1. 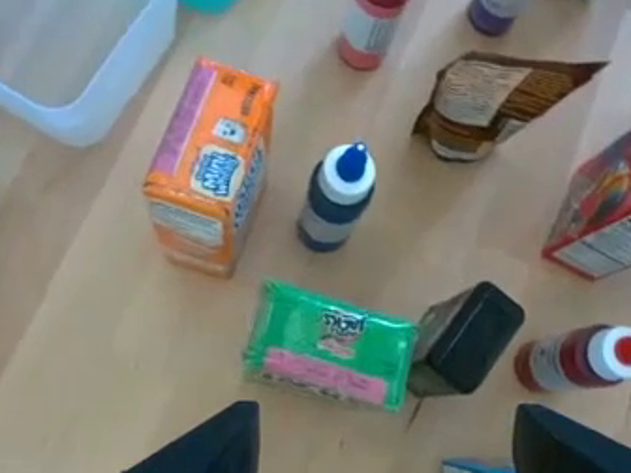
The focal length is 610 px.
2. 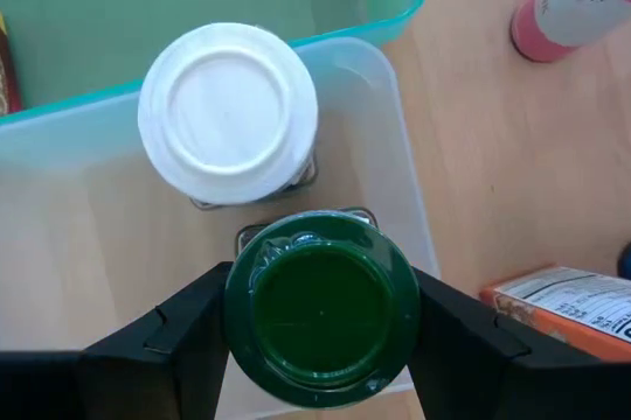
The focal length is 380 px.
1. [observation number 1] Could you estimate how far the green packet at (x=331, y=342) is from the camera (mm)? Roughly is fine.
The depth is 260 millimeters.
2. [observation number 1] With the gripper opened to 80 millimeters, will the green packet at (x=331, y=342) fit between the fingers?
yes
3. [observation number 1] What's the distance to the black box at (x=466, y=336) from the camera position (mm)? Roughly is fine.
That's 316 millimeters.
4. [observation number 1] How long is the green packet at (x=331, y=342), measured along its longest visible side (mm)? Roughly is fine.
73 millimeters end to end.
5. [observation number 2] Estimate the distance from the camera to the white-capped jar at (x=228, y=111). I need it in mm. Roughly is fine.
About 91 millimeters from the camera.
